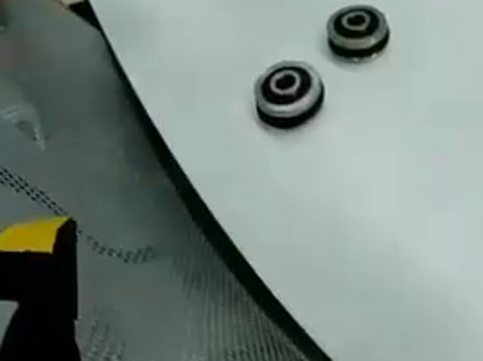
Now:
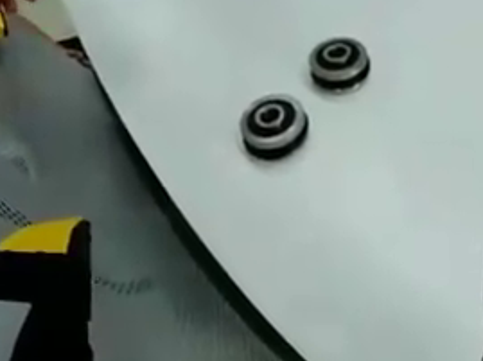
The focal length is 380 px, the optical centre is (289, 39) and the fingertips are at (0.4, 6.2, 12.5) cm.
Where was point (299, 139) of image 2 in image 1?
[314, 108]
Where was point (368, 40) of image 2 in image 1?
[388, 9]
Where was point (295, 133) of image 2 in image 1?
[310, 102]
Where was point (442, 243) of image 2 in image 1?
[456, 228]
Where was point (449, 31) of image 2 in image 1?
[470, 5]
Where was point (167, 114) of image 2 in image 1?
[178, 78]
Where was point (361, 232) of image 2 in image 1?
[375, 210]
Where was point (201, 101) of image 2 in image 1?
[214, 65]
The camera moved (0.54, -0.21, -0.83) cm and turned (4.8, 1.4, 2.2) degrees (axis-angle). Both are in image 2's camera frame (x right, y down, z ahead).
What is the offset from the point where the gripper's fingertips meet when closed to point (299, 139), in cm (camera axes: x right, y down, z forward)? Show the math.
Match in image 1: (314, 108)
Lens distortion: small
Corrected for the turn = (314, 108) rotated by (-4.8, -1.4, -2.2) degrees = (308, 140)
Shift in x = 308 − 299 = 9 px, too small to triangulate
Depth ≈ 23.1 cm
Right of the camera = (x − centre x) × depth ÷ focal length = (299 − 289) × 23.1 ÷ 380 = 0.6 cm
Down from the camera = (y − centre y) × depth ÷ focal length = (139 − 39) × 23.1 ÷ 380 = 6.1 cm
Offset = (right, down, depth) − fingertips = (0.6, 6.1, 23.1) − (0.4, 6.2, 12.5) = (0.2, -0.1, 10.6) cm
If I closed now, would that point be between the fingertips? no
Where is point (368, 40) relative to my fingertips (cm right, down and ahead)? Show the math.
Match in image 1: (388, 9)
Lens distortion: small
Corrected for the turn = (388, 9) rotated by (-4.8, -1.4, -2.2) degrees = (377, 37)
Shift in x = 377 − 368 = 9 px, too small to triangulate
Depth ≈ 29.9 cm
Right of the camera = (x − centre x) × depth ÷ focal length = (368 − 289) × 29.9 ÷ 380 = 6.2 cm
Down from the camera = (y − centre y) × depth ÷ focal length = (40 − 39) × 29.9 ÷ 380 = 0.1 cm
Offset = (right, down, depth) − fingertips = (6.2, 0.1, 29.9) − (0.4, 6.2, 12.5) = (5.8, -6.1, 17.4) cm
If I closed now, would that point be between the fingertips? no
